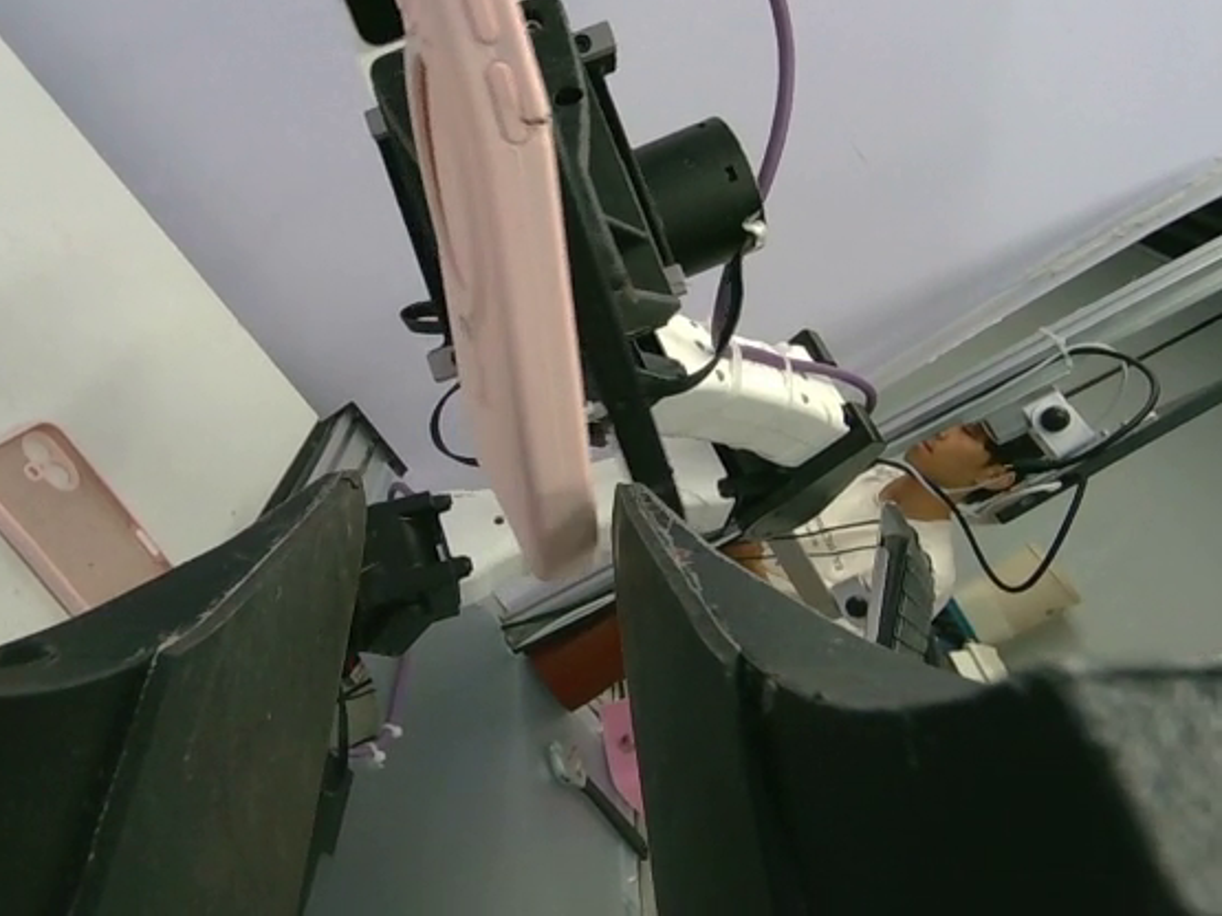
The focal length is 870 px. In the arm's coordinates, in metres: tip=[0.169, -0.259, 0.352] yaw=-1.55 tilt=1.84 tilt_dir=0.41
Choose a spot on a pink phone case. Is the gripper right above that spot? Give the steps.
Pink phone case: at (29, 481)
Spot straight below the gripper: (483, 496)
Offset right in the picture ~ -0.027 m
Offset up in the picture ~ 0.291 m
Picture right, in the arm's axes = (cos(yaw), sin(yaw)) = (cos(-1.55), sin(-1.55)) = (0.021, -1.000)
Picture up, in the arm's axes = (-sin(yaw), cos(yaw)) = (1.000, 0.021)
Move = offset right * picture right + offset up * picture up = -0.027 * (0.021, -1.000) + 0.291 * (1.000, 0.021) = (0.290, 0.033) m
New position = tip + move = (0.169, -0.259) + (0.290, 0.033) = (0.459, -0.226) m
Distance to move = sqrt(0.290**2 + 0.033**2) = 0.292 m
Lined up (within 0.02 m)? 0.292 >= 0.02, so no
